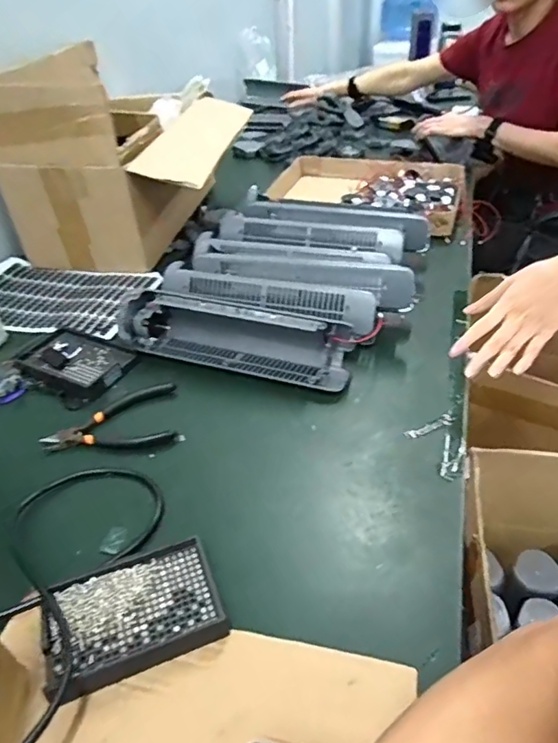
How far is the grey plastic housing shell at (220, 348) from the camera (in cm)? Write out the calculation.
Edges: (118, 313), (343, 363)
Actual span ≈ 30.0 cm
Span in pixels = √((343 - 118)² + (363 - 313)²) = 230 px
Focal length ≈ 530 px
Depth = focal length × actual span / span in pixels = 530 × 30.0 / 230 = 69.1 cm
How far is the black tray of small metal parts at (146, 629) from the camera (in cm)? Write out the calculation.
Edges: (44, 655), (216, 587)
Actual span ≈ 14.9 cm
Span in pixels = √((216 - 44)² + (655 - 587)²) = 185 px
Depth = focal length × actual span / span in pixels = 530 × 14.9 / 185 = 42.7 cm
